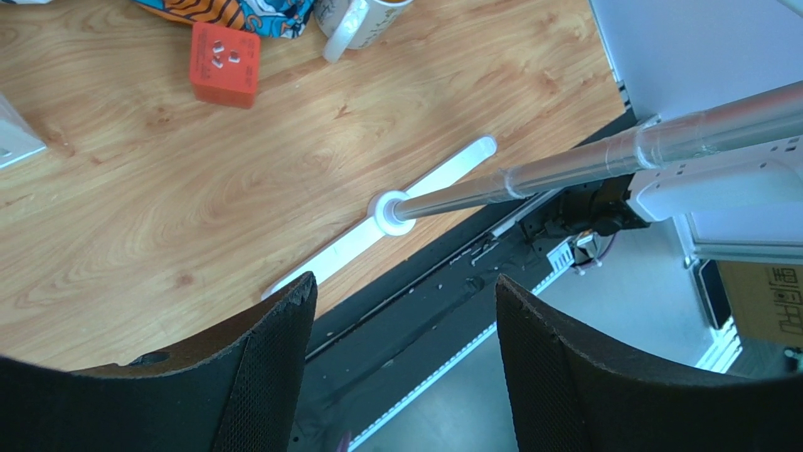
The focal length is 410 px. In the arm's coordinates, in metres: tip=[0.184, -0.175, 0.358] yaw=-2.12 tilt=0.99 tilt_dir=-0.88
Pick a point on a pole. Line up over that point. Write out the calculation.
Pole: pixel (756, 120)
Where the gripper would land: (271, 256)
Error right in the picture: about 0.126 m
Error up in the picture: about 0.063 m
Picture right, in the arm's axes = (cos(yaw), sin(yaw)) = (cos(-2.12), sin(-2.12)) = (-0.522, -0.853)
Picture up, in the arm's axes = (-sin(yaw), cos(yaw)) = (0.853, -0.522)
Move = error right * picture right + error up * picture up = 0.126 * (-0.522, -0.853) + 0.063 * (0.853, -0.522) = (-0.012, -0.140) m
New position = tip + move = (0.184, -0.175) + (-0.012, -0.140) = (0.172, -0.315) m
Length of the move = sqrt((-0.012)^2 + (-0.140)^2) = 0.141 m
Lined up before moving (within 0.02 m)? 0.141 >= 0.02, so no
